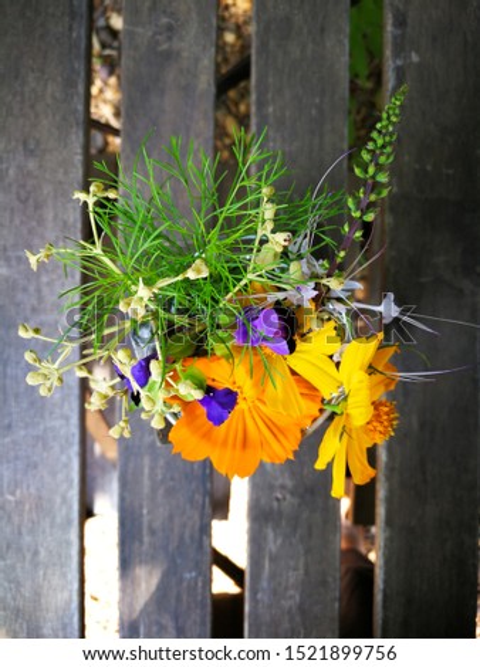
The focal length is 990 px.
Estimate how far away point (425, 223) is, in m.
0.497
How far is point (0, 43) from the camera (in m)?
0.492
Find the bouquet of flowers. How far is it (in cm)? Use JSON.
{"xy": [232, 307], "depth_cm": 37.7}
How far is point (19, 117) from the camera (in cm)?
49.3
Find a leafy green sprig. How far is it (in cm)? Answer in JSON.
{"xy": [371, 176], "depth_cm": 36.8}
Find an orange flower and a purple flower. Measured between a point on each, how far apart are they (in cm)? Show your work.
Orange flower: pixel (250, 415), depth ≈ 39.3 cm
Purple flower: pixel (267, 328), depth ≈ 36.7 cm
Difference in the image plane ≈ 3.5 cm
Depth difference = 39.3 − 36.7 = 2.6 cm
Distance = √(difference in the image plane² + depth difference²) = √(3.5² + 2.6²) = 4.4 cm
